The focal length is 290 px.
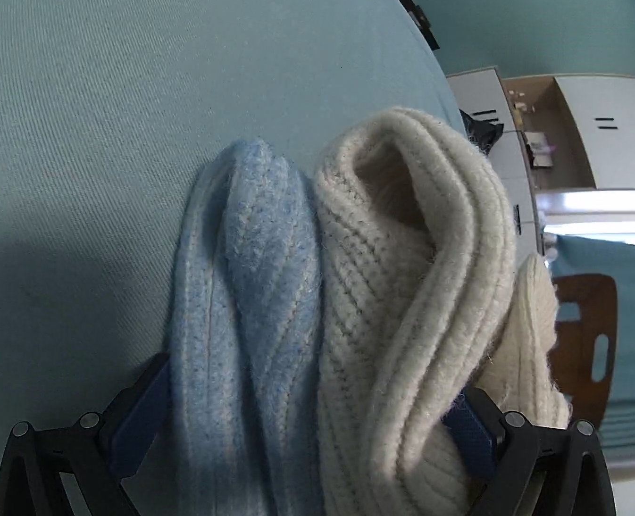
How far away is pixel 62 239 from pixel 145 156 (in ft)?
0.132

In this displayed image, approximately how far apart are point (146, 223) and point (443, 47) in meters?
2.004

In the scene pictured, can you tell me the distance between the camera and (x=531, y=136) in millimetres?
1440

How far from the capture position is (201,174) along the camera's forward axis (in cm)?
10.0

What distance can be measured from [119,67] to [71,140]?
3.3cm

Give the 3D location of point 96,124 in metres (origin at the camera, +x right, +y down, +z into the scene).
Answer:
(-0.070, -0.043, 0.064)

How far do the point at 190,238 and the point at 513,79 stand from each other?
7.408ft

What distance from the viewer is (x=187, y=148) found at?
0.096m

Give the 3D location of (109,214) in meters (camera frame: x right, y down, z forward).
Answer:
(-0.066, -0.014, 0.074)

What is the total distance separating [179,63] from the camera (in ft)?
0.283

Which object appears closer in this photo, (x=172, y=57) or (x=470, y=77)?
(x=172, y=57)

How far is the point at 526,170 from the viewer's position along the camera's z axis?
1163 millimetres

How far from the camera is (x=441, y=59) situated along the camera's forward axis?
4.672 feet

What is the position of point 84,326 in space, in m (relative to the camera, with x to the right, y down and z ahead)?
(-0.073, 0.021, 0.067)

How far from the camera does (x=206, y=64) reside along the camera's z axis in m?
0.097

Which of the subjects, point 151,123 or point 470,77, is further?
point 470,77

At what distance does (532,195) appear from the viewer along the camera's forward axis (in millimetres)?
1129

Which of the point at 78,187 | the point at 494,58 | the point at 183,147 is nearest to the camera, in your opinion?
the point at 78,187

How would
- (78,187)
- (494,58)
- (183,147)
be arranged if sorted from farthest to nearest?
(494,58), (183,147), (78,187)

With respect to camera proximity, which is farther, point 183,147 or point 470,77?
point 470,77

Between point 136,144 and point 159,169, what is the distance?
0.042ft

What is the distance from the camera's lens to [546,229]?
1.399 m

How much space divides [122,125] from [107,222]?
0.108ft
